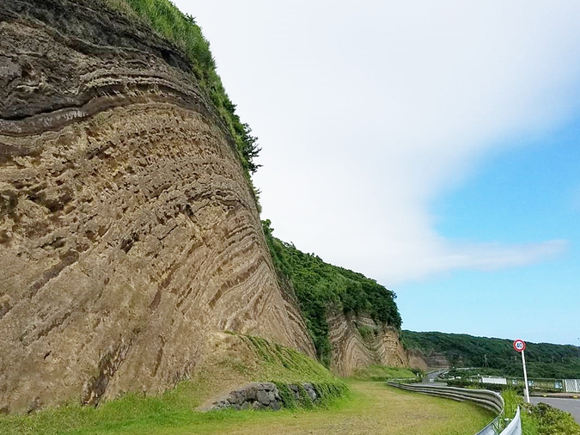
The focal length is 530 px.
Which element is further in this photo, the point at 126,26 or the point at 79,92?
the point at 126,26

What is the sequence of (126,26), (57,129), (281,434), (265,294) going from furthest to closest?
(265,294)
(126,26)
(57,129)
(281,434)

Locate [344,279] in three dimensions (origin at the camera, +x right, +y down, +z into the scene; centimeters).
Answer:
(532, 614, 5262)

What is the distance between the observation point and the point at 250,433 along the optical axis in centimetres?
1015

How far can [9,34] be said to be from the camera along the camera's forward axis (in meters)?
12.5

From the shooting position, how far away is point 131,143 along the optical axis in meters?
14.4

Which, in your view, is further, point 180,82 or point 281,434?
point 180,82

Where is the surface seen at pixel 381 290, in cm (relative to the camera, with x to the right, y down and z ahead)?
(1056, 836, 6145)

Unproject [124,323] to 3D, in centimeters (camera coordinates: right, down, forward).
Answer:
(-371, 237, 1190)

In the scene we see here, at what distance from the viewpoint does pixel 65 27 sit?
13.9 meters

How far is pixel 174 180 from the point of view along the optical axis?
1591 cm

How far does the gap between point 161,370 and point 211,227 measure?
6.15 metres

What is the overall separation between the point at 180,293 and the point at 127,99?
18.4 ft

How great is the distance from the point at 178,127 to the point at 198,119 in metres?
1.51

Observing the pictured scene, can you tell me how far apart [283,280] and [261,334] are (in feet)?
26.1

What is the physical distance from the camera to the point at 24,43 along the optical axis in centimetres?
1266

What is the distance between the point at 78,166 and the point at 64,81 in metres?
2.30

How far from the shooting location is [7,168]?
11028mm

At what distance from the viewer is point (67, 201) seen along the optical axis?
11.9 metres

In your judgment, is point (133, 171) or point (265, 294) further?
point (265, 294)

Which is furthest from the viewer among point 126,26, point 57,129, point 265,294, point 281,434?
point 265,294

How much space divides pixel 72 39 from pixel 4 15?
166 cm

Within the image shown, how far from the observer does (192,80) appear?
61.6ft
